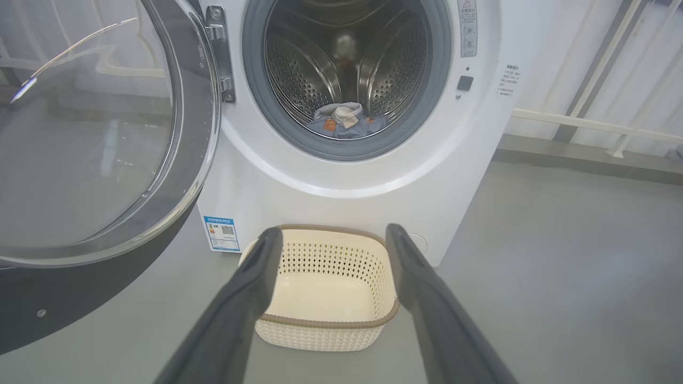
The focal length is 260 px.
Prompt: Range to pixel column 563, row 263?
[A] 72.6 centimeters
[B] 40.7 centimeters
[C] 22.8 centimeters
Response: [A] 72.6 centimeters

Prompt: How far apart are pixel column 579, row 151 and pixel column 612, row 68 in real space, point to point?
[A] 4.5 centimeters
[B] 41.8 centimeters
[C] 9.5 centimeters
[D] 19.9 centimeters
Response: [B] 41.8 centimeters

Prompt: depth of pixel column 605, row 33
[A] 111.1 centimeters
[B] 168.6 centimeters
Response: [A] 111.1 centimeters

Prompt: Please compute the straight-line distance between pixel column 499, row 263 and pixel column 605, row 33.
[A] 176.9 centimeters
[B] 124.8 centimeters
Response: [B] 124.8 centimeters

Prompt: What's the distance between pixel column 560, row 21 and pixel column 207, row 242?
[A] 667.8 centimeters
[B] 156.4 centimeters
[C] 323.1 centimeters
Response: [B] 156.4 centimeters

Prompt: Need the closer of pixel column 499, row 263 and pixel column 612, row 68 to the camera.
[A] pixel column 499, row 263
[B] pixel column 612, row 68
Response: [A] pixel column 499, row 263

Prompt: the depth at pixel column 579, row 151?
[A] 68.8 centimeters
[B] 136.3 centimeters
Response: [B] 136.3 centimeters

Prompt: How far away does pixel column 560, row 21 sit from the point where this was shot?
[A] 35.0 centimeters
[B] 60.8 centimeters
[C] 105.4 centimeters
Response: [C] 105.4 centimeters

